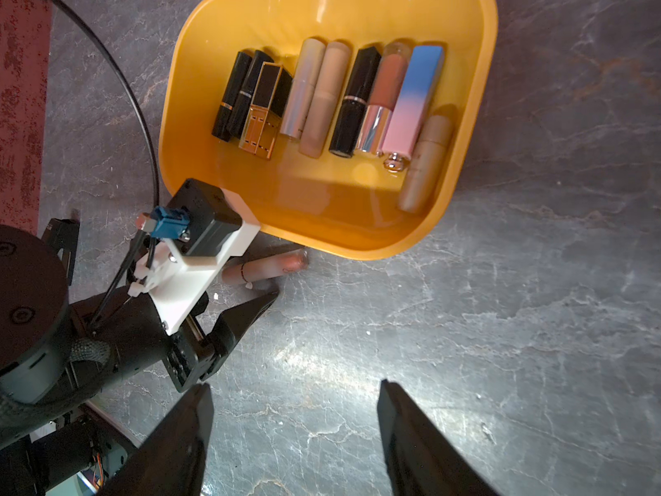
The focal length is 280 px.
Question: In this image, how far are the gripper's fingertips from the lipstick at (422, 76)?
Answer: 20.7 cm

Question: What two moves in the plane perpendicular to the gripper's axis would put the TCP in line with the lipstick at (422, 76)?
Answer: 8.9 cm to the right; 9.8 cm up

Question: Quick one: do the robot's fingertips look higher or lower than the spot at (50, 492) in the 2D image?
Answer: higher

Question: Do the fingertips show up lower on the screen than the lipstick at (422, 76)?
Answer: yes

